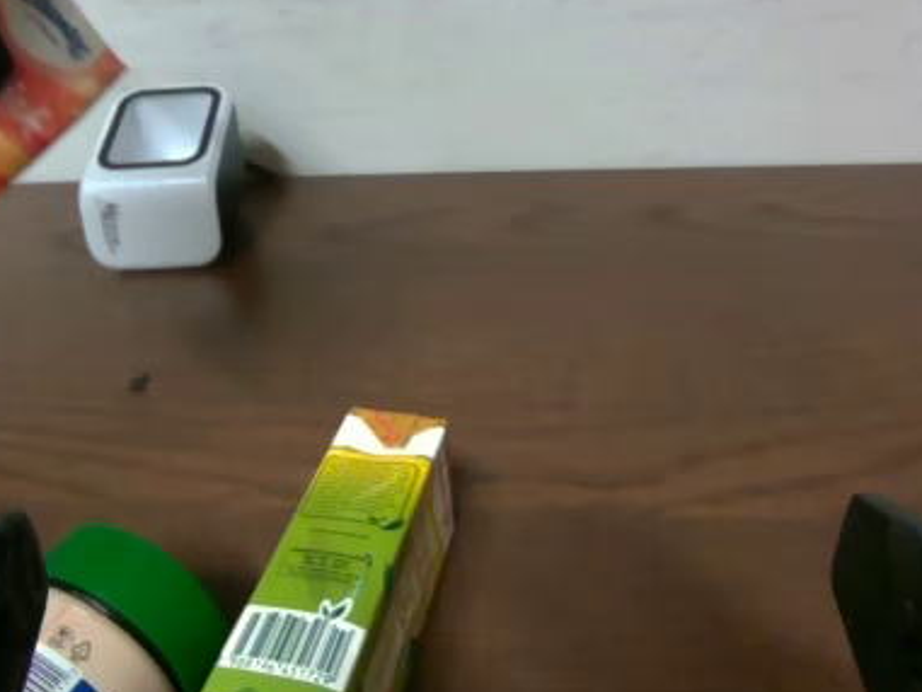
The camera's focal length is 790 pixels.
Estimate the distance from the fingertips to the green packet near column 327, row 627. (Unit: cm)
12.9
